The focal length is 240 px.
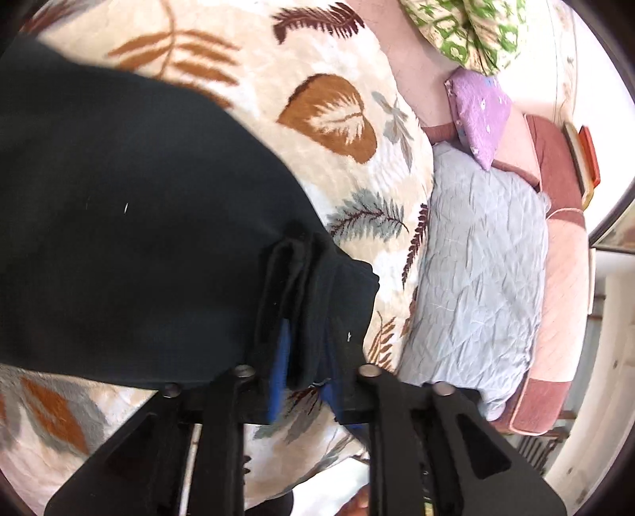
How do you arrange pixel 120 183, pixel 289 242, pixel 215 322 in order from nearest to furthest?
pixel 120 183 → pixel 215 322 → pixel 289 242

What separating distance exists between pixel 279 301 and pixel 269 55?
0.19 m

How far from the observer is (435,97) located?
0.35m

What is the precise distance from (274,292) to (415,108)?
19.32 inches

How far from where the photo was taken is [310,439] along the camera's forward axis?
215mm

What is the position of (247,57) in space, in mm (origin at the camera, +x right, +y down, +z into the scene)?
(-42, -147, 128)

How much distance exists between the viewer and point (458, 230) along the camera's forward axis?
42.1cm

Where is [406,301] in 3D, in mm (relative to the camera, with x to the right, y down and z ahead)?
(181, 74, 407)

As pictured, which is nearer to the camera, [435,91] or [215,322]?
[215,322]

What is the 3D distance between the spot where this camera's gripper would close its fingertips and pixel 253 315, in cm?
3.1

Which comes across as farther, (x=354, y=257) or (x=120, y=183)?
(x=354, y=257)

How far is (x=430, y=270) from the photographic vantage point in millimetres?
440

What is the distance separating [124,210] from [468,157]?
60.8 cm

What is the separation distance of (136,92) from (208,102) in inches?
1.56

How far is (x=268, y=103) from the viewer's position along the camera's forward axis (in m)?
0.15

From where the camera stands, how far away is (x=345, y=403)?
0.07m

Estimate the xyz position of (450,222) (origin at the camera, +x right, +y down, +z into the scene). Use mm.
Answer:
(297, -76, 434)

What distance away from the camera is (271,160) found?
136 millimetres

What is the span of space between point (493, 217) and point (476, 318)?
0.731 feet

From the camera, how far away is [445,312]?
1.319 ft

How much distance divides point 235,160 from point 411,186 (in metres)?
0.36

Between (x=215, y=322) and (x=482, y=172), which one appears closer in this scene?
(x=215, y=322)

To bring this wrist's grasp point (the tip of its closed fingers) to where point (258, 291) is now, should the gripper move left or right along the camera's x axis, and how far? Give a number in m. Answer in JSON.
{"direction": "left", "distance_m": 0.027}

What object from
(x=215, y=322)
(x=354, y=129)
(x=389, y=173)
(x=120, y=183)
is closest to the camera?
(x=120, y=183)

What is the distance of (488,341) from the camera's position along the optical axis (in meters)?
0.38

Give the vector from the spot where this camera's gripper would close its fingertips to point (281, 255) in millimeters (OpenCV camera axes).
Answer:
(-14, -38, 17)

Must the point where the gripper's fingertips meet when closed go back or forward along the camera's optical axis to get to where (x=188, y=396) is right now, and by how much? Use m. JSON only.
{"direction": "back", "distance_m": 0.065}
